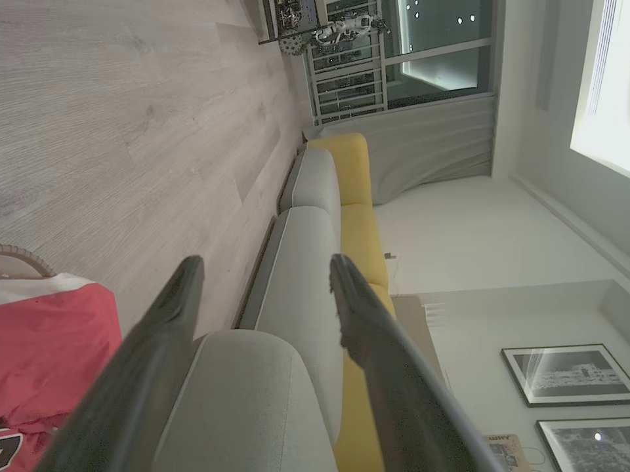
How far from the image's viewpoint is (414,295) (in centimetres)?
257.8

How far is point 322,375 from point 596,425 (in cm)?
194.2

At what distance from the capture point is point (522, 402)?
2118 millimetres

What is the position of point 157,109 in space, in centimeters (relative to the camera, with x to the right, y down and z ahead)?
(-44.3, -35.7, 83.7)

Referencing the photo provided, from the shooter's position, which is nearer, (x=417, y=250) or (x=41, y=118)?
(x=41, y=118)

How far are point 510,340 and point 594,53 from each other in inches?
98.97

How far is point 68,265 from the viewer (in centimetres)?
51.4

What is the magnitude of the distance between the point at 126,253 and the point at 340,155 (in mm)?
2649

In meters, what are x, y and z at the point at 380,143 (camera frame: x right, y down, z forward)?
(0.746, -1.084, 3.823)

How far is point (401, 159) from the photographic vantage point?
386.4 cm

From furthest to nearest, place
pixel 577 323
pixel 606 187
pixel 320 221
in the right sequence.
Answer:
pixel 606 187 → pixel 577 323 → pixel 320 221

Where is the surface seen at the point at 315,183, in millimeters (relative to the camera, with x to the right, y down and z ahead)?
(-6, -365, 2229)

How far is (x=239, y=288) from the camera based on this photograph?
1312mm

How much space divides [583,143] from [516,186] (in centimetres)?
88.7

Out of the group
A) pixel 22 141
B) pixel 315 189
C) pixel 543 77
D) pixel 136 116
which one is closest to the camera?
pixel 22 141

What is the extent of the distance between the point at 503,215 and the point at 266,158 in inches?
103.35

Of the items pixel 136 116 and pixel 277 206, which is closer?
pixel 136 116

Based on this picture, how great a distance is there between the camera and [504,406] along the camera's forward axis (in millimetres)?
2101

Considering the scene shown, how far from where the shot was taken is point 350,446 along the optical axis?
1.33 meters

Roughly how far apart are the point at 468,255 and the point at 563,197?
135.2cm

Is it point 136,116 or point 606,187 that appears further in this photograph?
point 606,187

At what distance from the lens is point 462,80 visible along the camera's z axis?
4.00 meters

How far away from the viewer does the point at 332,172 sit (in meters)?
2.54
